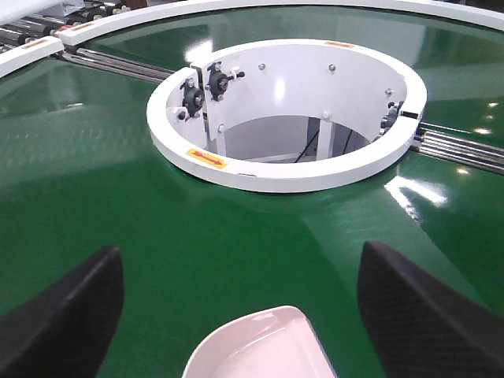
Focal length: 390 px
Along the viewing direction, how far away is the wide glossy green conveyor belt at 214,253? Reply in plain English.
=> 21.7 inches or so.
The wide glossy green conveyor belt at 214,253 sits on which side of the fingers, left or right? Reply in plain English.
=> Easy: left.
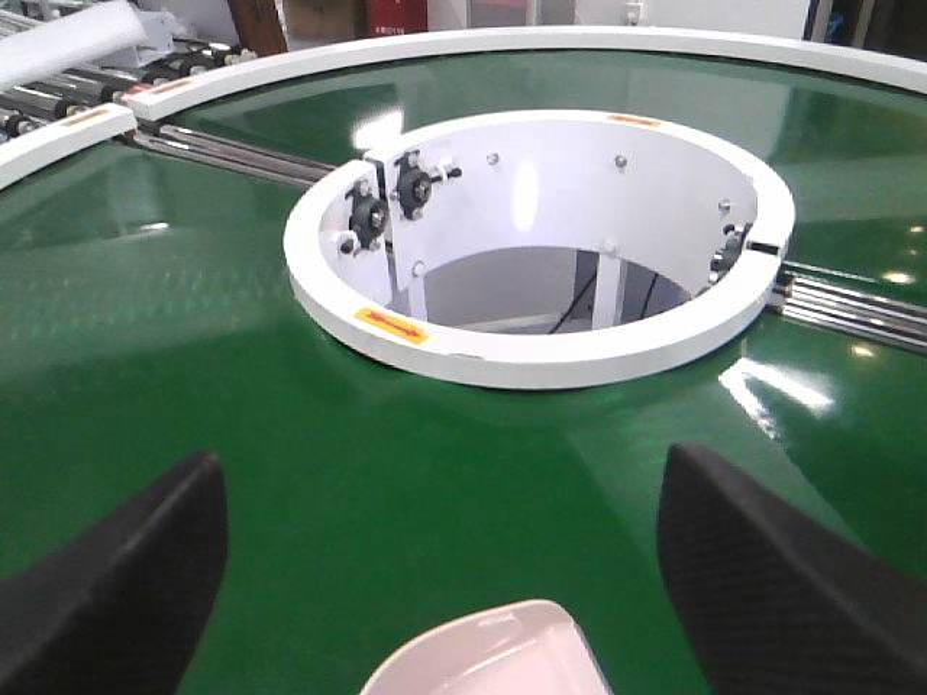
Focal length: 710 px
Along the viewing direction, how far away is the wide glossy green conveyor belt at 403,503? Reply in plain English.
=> 21.7 inches or so.
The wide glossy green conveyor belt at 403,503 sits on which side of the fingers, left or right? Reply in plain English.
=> Easy: left.
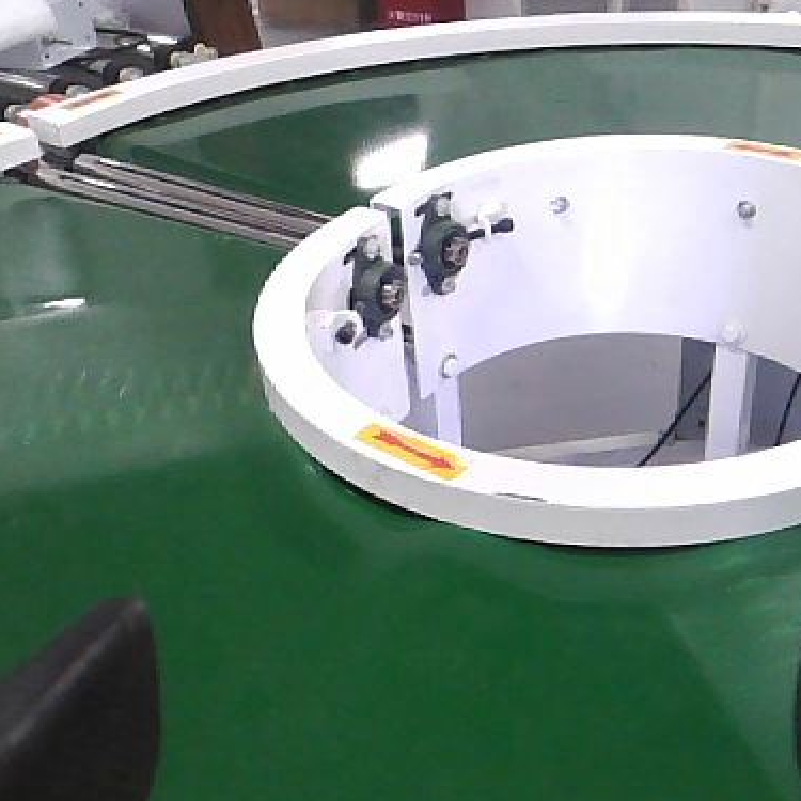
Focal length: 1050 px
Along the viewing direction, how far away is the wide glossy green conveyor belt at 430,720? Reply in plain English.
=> 21.5 inches or so.
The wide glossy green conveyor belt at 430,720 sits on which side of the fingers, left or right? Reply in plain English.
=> Easy: left.
